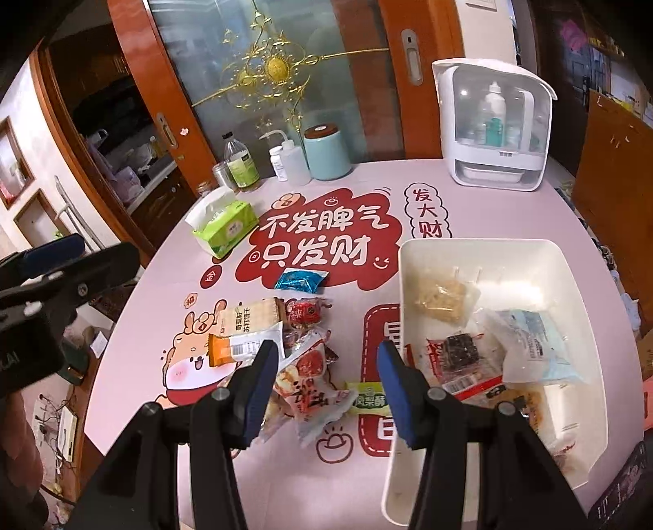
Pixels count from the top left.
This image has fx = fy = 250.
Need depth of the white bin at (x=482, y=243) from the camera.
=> Approximately 278 millimetres
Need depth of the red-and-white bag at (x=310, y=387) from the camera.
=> Approximately 237 millimetres
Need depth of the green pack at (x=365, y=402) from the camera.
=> Approximately 260 millimetres
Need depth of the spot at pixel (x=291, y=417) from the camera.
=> Approximately 282 millimetres
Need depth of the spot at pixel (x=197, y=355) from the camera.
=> Approximately 372 millimetres
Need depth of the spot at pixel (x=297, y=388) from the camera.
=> Approximately 254 millimetres
